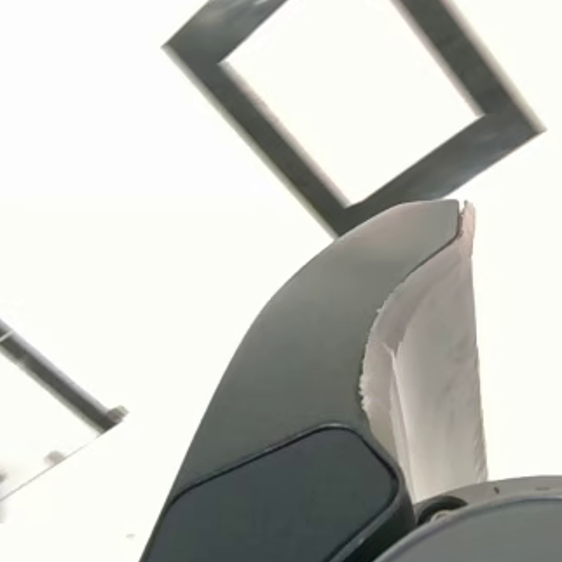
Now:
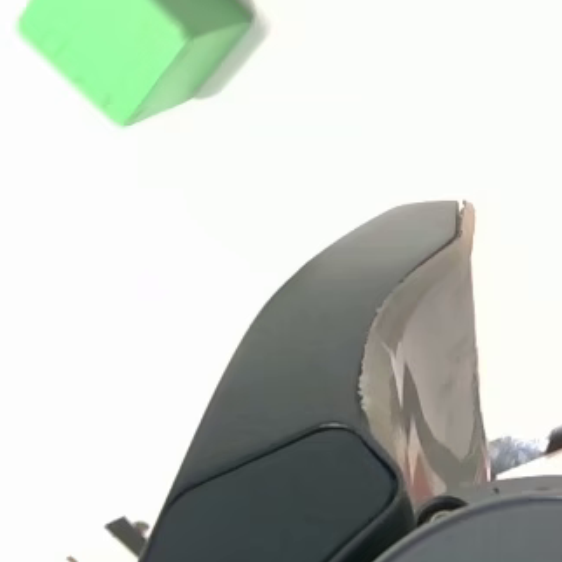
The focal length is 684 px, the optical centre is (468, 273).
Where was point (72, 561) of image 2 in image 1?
out of view
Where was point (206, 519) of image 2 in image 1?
on the gripper
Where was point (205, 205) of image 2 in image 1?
out of view
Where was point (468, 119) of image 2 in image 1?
out of view
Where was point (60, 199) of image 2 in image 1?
out of view
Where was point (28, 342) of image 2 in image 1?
out of view
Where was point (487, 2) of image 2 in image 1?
out of view
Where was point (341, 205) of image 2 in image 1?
out of view
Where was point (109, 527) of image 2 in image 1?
out of view
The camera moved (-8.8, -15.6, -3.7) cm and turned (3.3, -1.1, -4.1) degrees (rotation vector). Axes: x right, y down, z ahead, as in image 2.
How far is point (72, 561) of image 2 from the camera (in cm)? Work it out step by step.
Same point in image 1: out of view, so can't triangulate
Depth: about 37.3 cm
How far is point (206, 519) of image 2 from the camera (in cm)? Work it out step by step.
Same point in image 1: it moves with the camera, so can't triangulate
Depth: about 6.5 cm
